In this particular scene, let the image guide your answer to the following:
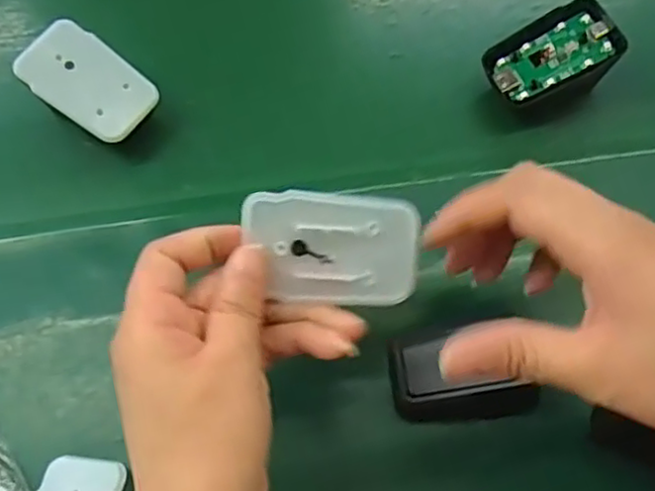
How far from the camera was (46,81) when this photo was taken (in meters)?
0.34

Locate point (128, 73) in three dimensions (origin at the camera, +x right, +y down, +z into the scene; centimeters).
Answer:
(-10.7, -9.2, 35.6)

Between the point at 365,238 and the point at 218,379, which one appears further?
the point at 365,238

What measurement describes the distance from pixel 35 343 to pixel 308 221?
15.6 cm

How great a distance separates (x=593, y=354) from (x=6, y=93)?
1.132ft

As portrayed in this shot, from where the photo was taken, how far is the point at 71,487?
28.9 cm

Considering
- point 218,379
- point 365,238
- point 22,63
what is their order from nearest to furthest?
point 218,379 → point 365,238 → point 22,63

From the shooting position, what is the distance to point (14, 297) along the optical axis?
1.078 ft

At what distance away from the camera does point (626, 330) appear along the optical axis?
0.22 meters

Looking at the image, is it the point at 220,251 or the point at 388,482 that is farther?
the point at 388,482

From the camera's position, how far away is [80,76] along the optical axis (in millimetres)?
349

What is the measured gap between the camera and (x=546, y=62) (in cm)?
36.8

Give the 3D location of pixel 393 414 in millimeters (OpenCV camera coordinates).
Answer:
(31, 80, 315)

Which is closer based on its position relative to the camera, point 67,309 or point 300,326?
point 300,326

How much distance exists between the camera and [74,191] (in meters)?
0.37

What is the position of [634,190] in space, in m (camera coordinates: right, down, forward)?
(0.289, -0.052, 0.625)

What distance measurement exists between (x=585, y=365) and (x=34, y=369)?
246 mm

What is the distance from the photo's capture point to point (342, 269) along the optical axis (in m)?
0.27

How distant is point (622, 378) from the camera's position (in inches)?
8.63

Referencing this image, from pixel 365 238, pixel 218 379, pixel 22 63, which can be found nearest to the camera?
pixel 218 379

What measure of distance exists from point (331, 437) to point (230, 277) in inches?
4.09

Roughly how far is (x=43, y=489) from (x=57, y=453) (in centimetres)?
1.8

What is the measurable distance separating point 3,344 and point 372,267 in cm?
18.5
